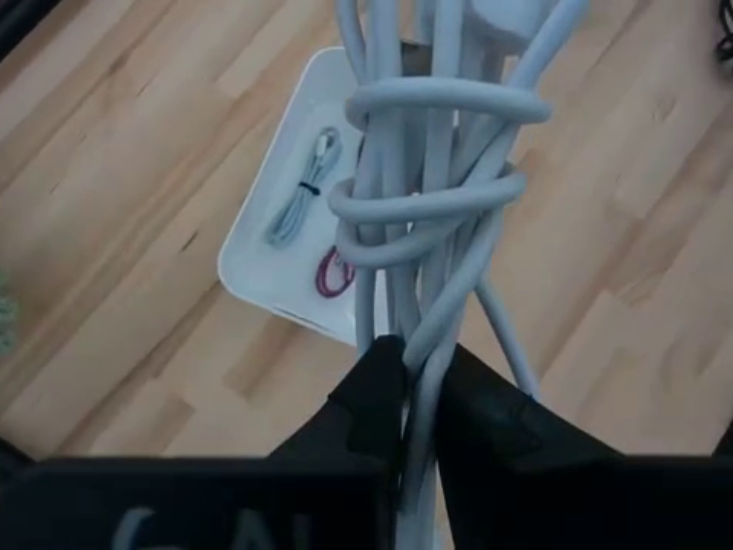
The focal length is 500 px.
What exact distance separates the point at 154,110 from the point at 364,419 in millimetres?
411

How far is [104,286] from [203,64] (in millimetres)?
200

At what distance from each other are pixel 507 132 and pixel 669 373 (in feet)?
1.65

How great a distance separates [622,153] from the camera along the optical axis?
49.1 cm

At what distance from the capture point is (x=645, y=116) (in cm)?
49.9

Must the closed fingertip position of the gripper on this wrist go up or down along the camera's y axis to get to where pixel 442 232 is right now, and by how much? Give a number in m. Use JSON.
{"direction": "up", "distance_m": 0.028}

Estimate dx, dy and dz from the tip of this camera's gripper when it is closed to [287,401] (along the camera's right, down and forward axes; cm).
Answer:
(-7.8, 8.7, 30.9)

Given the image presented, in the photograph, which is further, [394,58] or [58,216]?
[58,216]

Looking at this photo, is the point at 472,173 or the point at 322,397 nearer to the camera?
the point at 472,173

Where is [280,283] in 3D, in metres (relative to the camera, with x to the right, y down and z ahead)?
(-0.067, 0.007, 0.387)

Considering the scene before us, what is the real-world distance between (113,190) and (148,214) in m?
0.03

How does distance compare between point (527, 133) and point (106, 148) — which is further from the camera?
point (527, 133)

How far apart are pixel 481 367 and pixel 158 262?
369 millimetres

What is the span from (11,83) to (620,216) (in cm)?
54.6

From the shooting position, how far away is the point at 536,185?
468 millimetres

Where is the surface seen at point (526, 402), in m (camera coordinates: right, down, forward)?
(0.024, 0.019, 0.074)

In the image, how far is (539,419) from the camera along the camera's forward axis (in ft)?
0.23

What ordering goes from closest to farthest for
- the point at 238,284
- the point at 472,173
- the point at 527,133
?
the point at 472,173 → the point at 238,284 → the point at 527,133

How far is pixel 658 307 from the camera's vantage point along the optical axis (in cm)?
48.7

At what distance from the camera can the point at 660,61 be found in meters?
0.51

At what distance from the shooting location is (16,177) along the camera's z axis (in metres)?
0.39

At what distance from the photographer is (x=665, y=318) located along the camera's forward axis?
1.598 ft

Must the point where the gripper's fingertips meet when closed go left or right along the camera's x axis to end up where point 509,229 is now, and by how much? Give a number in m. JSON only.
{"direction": "right", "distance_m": 0.122}

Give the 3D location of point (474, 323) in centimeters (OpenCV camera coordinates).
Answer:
(9.9, 4.4, 45.1)

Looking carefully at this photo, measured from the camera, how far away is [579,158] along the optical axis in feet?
1.57

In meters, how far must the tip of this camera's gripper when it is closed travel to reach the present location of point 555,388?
0.40

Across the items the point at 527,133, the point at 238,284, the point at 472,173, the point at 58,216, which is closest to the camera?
the point at 472,173
